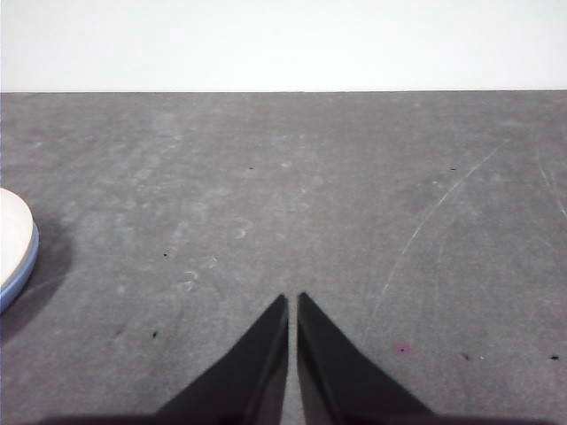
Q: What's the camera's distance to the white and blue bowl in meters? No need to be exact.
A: 0.31m
